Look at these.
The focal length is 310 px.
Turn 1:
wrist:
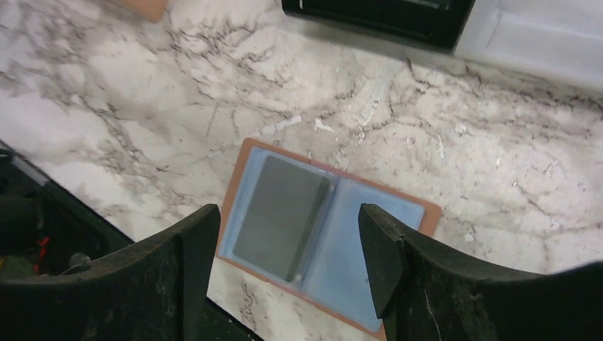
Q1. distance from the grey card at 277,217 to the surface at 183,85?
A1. 151mm.

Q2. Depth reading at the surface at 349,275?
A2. 225mm.

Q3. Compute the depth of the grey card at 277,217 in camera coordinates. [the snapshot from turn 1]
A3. 243mm.

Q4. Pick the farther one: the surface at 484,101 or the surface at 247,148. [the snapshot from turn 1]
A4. The surface at 247,148.

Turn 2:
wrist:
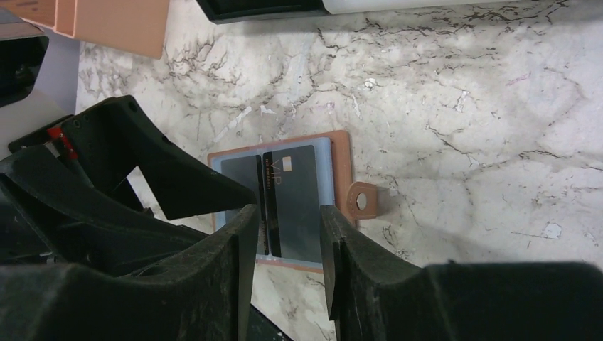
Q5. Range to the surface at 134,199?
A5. 238mm.

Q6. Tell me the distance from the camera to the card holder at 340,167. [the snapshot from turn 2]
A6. 219mm.

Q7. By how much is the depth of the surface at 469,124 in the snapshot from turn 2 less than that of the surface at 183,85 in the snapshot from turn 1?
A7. 111mm.

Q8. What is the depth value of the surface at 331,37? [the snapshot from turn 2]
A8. 223mm.

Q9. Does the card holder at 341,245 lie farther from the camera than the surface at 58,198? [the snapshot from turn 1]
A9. No.

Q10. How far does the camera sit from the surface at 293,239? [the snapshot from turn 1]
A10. 238mm.

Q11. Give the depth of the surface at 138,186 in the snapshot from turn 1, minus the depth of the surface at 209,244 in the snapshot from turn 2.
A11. 198mm.

